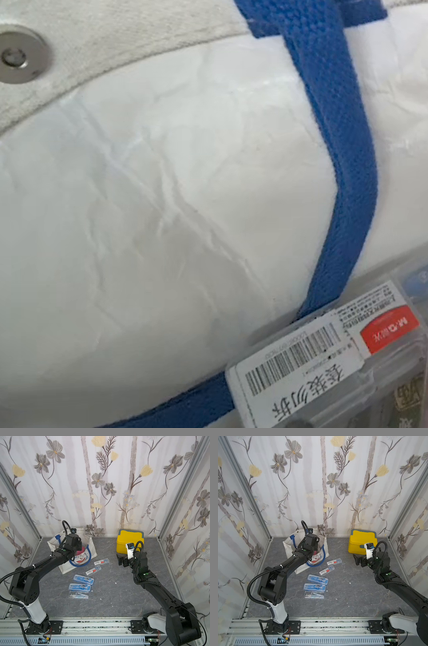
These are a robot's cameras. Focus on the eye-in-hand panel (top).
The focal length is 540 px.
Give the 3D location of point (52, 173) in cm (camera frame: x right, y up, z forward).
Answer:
(-4.2, 1.2, 17.6)

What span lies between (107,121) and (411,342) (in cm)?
13.8

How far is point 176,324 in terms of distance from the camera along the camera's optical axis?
223 millimetres

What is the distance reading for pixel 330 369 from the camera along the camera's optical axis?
0.220 m

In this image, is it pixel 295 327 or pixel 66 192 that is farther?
pixel 295 327

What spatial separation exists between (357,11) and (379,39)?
0.011 m

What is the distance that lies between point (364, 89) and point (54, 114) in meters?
0.086

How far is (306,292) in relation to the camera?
0.246 meters

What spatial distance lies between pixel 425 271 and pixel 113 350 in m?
0.126

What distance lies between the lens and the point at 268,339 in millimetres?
240

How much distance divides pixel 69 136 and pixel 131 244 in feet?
0.135

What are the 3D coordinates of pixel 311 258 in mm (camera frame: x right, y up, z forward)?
(42, -18, 234)

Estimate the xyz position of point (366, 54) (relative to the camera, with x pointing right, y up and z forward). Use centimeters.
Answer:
(4.1, 4.2, 14.4)

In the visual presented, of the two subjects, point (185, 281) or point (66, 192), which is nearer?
point (66, 192)

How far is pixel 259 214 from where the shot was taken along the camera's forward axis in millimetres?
212

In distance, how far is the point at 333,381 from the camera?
21.7cm

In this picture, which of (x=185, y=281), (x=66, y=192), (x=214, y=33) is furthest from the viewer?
(x=185, y=281)

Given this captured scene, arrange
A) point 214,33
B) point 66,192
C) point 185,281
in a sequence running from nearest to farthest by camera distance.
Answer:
point 214,33 → point 66,192 → point 185,281

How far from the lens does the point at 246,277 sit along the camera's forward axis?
0.238 meters

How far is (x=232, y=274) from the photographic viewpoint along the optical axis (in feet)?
0.769

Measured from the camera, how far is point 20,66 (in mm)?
159

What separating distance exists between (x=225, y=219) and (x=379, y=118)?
0.073m
